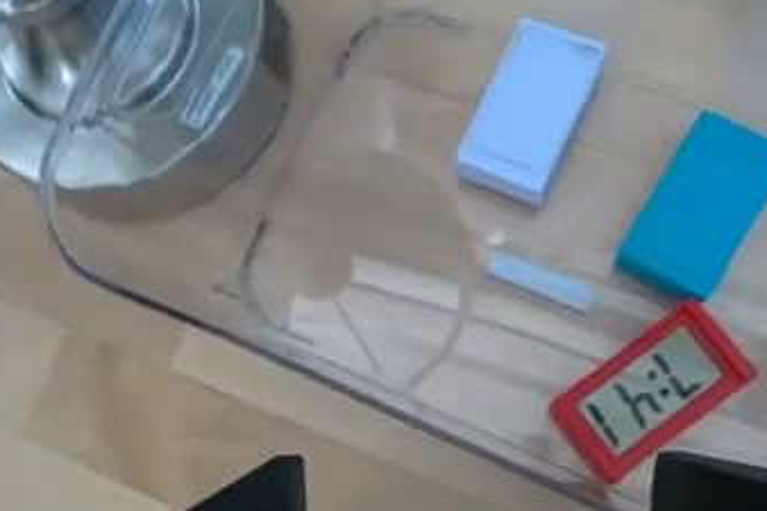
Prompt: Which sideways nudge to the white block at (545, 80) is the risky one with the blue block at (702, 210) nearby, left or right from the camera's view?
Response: Right

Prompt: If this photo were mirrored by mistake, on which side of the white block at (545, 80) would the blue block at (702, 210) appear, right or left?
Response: Left

